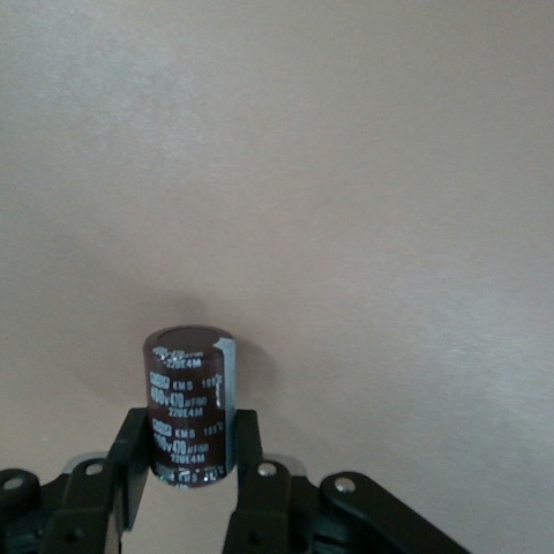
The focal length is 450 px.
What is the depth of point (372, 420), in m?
0.178
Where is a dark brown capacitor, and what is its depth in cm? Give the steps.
Location: (188, 405)
Opposite edges: (189, 326), (189, 486)
Apparent size = 486 - 326 = 160 px
Real size ≈ 5.1 cm
Distance = focal length * real size / apparent size = 450 * 5.1 / 160 = 14.3 cm
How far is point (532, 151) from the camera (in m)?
0.163
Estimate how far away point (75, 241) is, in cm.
18.2
